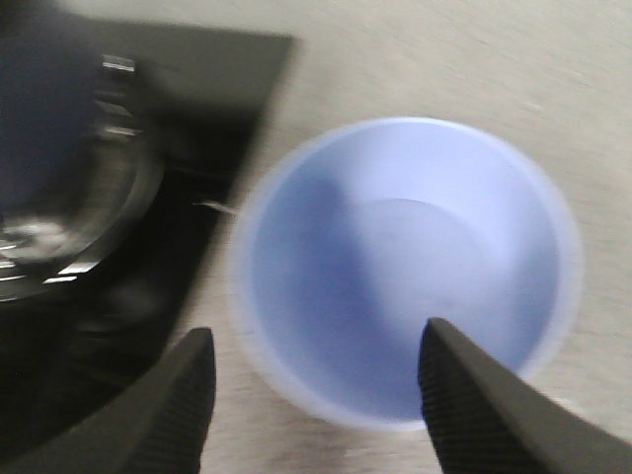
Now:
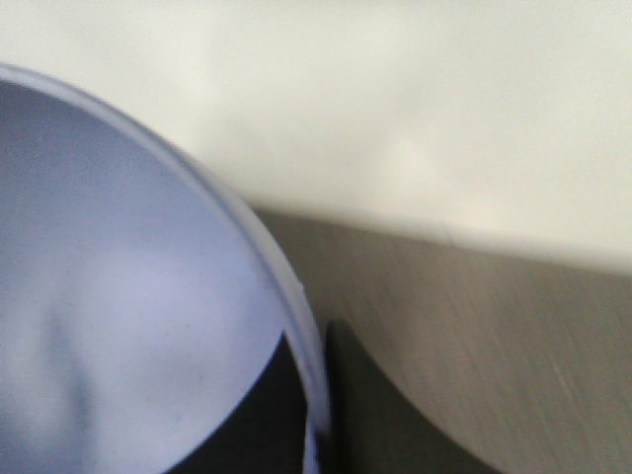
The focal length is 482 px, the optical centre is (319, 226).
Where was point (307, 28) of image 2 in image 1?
out of view
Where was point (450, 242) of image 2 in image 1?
out of view
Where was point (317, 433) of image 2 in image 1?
on the gripper
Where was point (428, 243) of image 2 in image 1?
out of view
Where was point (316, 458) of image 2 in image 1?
on the gripper
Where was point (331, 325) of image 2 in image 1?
on the gripper
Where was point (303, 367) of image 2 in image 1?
on the gripper
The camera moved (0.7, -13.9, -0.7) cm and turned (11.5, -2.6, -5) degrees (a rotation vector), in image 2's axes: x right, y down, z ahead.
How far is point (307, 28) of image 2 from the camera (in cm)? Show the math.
In image 1: out of view, so can't triangulate
Depth by eye ≈ 32.5 cm
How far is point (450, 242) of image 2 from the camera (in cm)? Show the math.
In image 1: out of view, so can't triangulate
Depth by eye ≈ 44.0 cm
